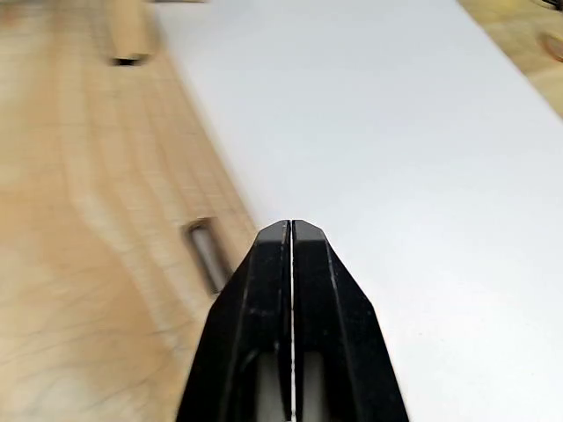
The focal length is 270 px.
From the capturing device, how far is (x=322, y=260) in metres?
0.069

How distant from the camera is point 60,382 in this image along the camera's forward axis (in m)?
0.116

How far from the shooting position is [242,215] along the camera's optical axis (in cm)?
15.5

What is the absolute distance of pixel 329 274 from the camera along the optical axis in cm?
6.5

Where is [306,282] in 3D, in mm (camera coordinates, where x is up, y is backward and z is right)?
(-15, -64, 5)

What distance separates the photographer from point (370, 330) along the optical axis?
2.32 inches

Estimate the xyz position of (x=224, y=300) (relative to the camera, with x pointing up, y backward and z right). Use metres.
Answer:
(-0.019, -0.063, -0.015)

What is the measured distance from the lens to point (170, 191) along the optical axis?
155 mm

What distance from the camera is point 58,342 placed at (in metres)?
0.121

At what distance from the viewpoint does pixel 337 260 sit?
0.232ft

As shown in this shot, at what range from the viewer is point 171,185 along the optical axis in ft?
0.513
